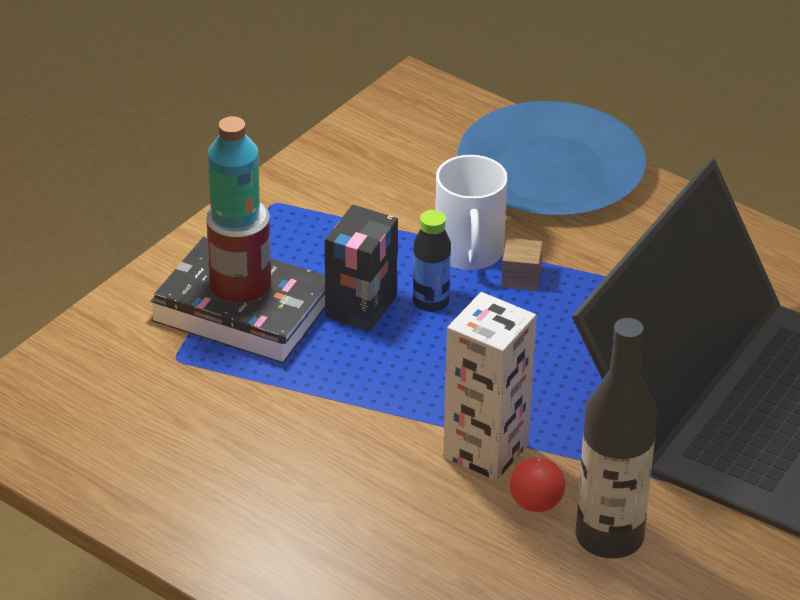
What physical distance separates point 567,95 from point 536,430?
1.773m

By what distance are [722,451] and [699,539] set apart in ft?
0.437

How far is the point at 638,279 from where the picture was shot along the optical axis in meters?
2.882

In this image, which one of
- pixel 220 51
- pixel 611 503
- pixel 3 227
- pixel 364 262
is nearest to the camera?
pixel 611 503

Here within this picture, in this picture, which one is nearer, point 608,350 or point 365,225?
point 608,350

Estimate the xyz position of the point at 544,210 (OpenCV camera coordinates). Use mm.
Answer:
(183, -113, 3213)

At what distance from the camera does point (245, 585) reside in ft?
8.989

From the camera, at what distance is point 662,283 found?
9.564 ft

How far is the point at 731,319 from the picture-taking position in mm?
3009

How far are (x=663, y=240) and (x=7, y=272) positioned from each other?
5.271 ft

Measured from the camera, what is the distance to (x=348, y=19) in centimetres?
479.8

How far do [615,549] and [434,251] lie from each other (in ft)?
1.521

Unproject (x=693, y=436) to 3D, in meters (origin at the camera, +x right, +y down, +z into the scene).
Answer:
(0.336, 0.156, 2.908)

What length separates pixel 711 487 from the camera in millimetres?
2845

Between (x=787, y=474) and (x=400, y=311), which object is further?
(x=400, y=311)

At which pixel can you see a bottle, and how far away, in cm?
(617,452), 267.3 cm

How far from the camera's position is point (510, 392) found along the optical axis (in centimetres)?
280.2

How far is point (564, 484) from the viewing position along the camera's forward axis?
281.4 centimetres
